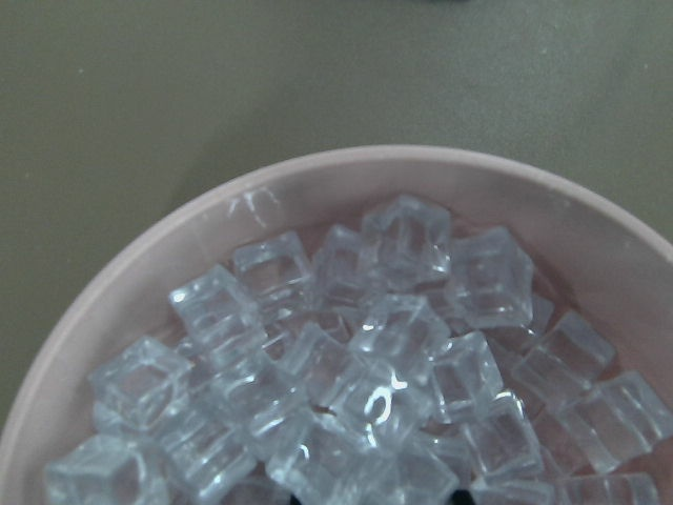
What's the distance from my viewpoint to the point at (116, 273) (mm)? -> 117 millimeters
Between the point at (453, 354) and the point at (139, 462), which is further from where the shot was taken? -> the point at (453, 354)
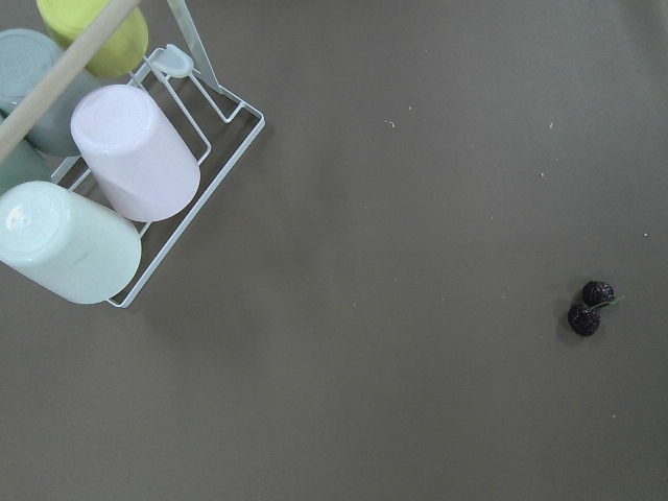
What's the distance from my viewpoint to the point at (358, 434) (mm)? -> 439 millimeters
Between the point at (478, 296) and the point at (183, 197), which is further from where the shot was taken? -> the point at (478, 296)
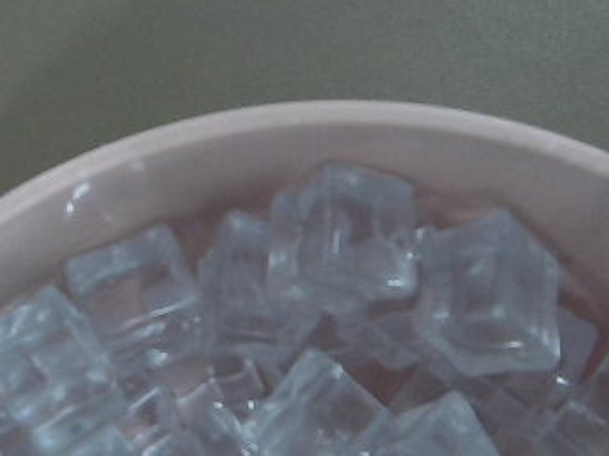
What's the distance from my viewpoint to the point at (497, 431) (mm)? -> 180 millimeters
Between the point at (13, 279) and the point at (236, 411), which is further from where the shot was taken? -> the point at (236, 411)
